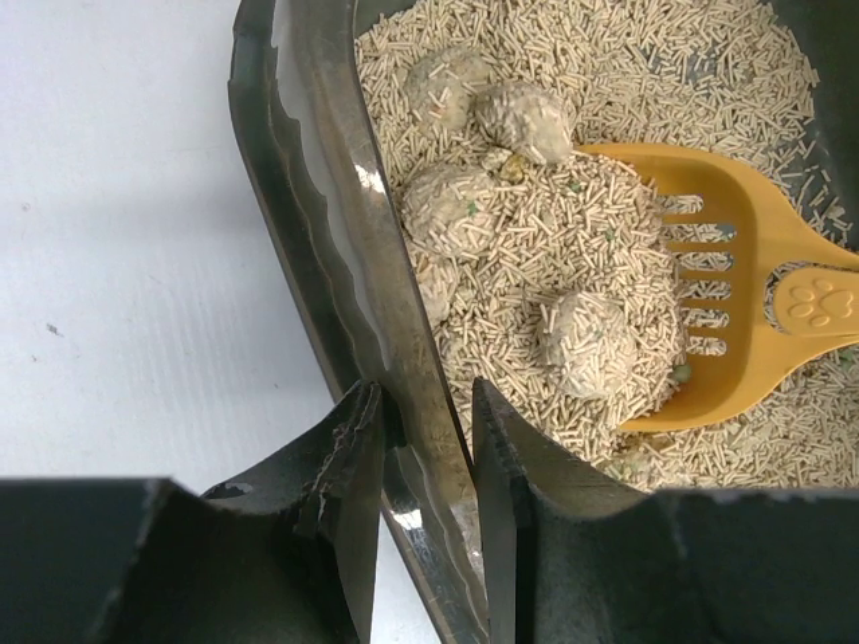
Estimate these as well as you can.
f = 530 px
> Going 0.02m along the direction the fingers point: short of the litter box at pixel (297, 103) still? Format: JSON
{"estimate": true}
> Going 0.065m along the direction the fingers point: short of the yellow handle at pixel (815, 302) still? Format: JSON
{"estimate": false}
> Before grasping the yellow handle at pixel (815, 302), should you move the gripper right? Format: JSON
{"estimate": true}
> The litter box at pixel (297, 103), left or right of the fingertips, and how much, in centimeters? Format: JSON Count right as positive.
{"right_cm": -3.2}
